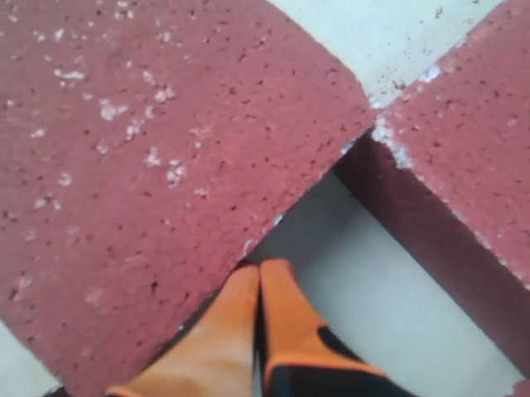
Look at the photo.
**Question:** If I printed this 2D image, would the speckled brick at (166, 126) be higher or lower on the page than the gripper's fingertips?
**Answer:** Higher.

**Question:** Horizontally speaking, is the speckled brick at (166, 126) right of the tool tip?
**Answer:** Nope.

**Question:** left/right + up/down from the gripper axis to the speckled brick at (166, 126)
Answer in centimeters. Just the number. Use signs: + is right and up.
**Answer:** -3, 5

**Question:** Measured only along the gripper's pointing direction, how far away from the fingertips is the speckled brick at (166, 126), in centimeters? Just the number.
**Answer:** 1

